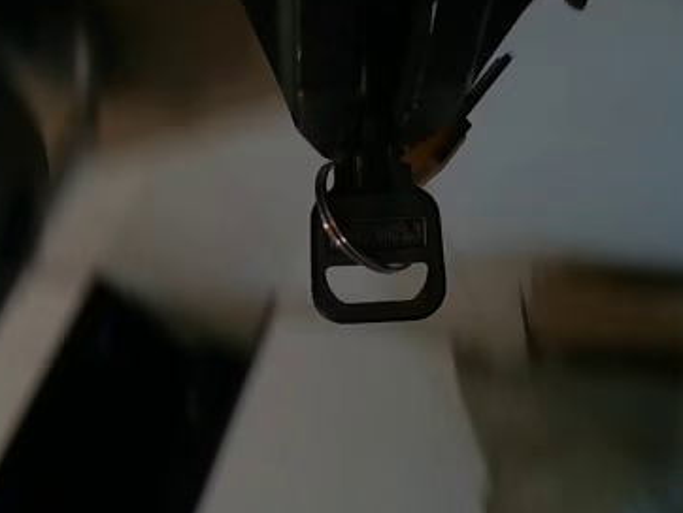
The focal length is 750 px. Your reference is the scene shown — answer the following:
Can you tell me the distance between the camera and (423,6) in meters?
0.072

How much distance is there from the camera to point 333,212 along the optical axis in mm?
98

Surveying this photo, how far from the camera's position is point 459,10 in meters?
0.073

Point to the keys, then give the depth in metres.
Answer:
(378,248), 0.098 metres

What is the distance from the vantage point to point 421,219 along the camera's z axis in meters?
0.099

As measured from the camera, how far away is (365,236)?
9.8cm

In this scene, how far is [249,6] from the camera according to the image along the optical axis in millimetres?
77
